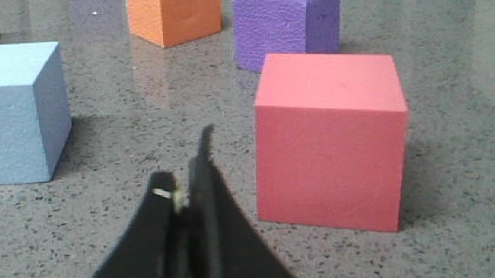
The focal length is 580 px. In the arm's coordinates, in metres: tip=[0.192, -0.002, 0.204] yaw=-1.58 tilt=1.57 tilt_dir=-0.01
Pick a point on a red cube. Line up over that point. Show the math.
Red cube: at (331, 137)
Going straight down, the gripper lands: below the image
Error right in the image ≈ 0.055 m
Error up in the image ≈ 0.118 m
Image right, in the arm's axes = (cos(yaw), sin(yaw)) = (cos(-1.58), sin(-1.58)) = (-0.009, -1.000)
Image up, in the arm's axes = (-sin(yaw), cos(yaw)) = (1.000, -0.009)
Move = error right · image right + error up · image up = 0.055 · (-0.009, -1.000) + 0.118 · (1.000, -0.009) = (0.118, -0.056) m
Target = tip + move = (0.192, -0.002) + (0.118, -0.056) = (0.310, -0.058) m
Length of the move = √(0.118² + (-0.056)²) = 0.131 m
Lined up before moving (within 0.02 m)? 0.131 ≥ 0.02, so no
